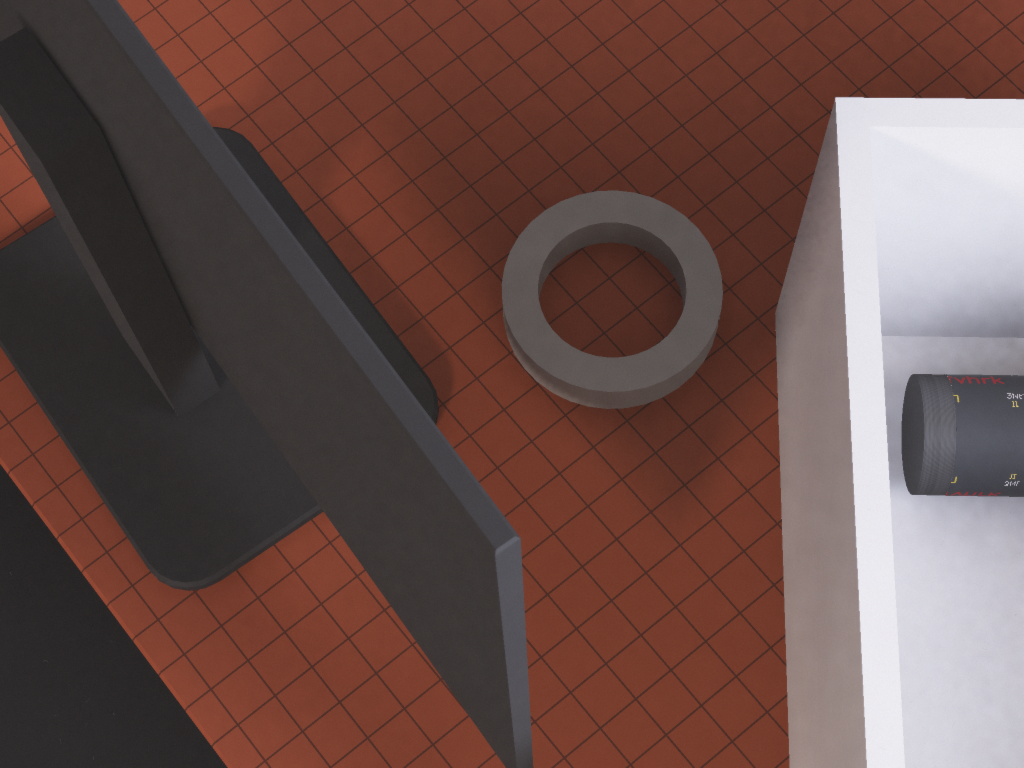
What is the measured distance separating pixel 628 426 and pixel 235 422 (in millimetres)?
200

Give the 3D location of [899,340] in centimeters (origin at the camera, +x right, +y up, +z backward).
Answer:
(20.0, 2.2, -95.1)

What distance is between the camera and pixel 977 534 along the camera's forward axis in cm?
91.2

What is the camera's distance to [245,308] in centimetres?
63.3

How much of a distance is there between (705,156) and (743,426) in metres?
0.156

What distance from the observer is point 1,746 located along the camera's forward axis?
1.635 m

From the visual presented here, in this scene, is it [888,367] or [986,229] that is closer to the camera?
[986,229]

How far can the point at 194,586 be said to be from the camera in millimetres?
905

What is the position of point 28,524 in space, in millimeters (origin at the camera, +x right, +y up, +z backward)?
(-449, -130, -1710)

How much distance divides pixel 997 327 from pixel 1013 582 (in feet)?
0.430

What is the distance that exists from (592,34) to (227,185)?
552 mm

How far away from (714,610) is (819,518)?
13.3 cm

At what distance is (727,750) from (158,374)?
326mm

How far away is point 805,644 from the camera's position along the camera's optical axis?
82.5 centimetres

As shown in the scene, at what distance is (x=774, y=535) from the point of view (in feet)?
3.008

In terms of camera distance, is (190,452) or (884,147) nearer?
(884,147)

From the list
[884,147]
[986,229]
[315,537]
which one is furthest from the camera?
[315,537]

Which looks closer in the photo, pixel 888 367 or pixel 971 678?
pixel 971 678

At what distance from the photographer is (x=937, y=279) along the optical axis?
886mm

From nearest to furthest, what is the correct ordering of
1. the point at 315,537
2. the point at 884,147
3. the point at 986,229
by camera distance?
the point at 884,147 → the point at 986,229 → the point at 315,537

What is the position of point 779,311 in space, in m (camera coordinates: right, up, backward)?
(0.137, 0.037, -0.942)

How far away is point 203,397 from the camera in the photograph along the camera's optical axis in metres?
0.935

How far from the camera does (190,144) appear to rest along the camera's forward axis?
1.680ft
